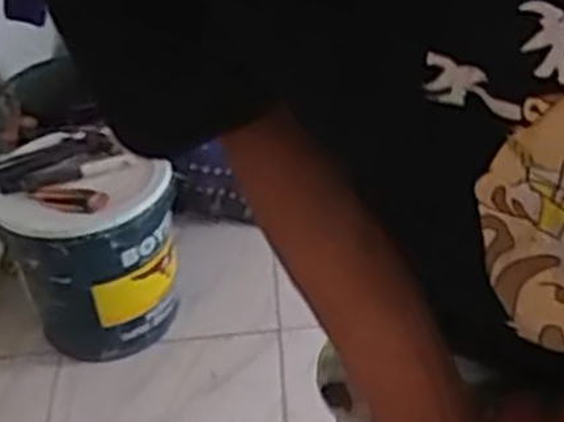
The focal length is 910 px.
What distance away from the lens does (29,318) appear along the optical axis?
1.924m

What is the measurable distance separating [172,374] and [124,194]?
1.132 feet

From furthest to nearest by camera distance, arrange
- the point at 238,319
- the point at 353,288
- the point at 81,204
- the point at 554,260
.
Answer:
the point at 238,319 → the point at 81,204 → the point at 353,288 → the point at 554,260

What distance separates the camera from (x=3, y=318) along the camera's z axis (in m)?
1.868

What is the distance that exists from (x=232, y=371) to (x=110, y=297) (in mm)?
253

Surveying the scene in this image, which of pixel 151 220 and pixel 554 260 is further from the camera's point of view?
pixel 151 220

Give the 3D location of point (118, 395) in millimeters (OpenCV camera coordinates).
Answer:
(-290, 328, 1645)

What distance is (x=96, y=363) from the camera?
1.709m

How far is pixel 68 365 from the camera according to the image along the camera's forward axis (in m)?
1.722

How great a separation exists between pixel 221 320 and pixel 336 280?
1369 millimetres

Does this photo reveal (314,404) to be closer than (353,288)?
No

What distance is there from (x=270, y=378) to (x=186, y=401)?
0.495 feet

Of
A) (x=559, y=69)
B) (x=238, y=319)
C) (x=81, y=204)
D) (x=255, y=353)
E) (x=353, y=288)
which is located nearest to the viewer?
(x=559, y=69)

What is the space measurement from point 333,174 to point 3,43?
1.620 meters

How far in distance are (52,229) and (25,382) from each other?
0.297 metres

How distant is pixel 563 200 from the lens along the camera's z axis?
36.4cm

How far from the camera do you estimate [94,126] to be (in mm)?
1668

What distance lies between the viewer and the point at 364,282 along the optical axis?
498 millimetres

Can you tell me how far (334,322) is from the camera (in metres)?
0.510

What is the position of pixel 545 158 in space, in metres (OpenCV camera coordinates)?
(0.104, -0.021, 0.357)

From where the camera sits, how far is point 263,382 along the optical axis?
1.611 meters

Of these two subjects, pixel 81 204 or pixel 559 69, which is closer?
pixel 559 69

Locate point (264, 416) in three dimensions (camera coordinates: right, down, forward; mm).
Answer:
(-28, 347, 1550)
